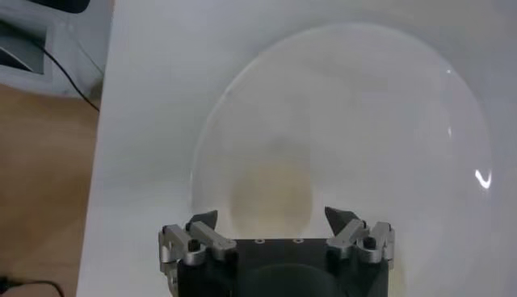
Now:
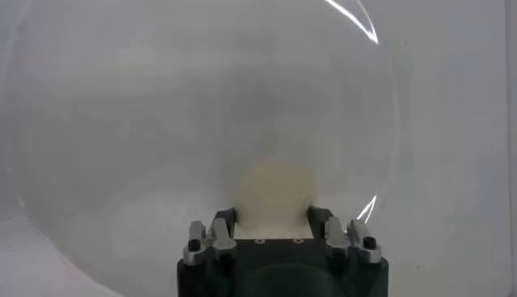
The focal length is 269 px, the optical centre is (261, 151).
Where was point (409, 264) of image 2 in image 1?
out of view
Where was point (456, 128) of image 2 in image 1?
out of view
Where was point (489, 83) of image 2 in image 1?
out of view
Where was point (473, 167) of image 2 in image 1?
out of view
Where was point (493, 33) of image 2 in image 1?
out of view
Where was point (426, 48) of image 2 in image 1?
out of view
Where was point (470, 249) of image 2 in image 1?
out of view
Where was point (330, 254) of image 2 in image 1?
on the gripper
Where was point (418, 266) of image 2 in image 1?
out of view
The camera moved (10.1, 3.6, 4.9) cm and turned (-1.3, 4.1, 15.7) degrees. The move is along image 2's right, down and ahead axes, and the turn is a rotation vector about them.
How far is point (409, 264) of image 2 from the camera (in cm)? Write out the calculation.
Match in image 1: out of view, so can't triangulate
Depth ≈ 30.6 cm
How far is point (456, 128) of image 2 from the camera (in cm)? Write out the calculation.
Match in image 1: out of view, so can't triangulate
Depth ≈ 31.5 cm
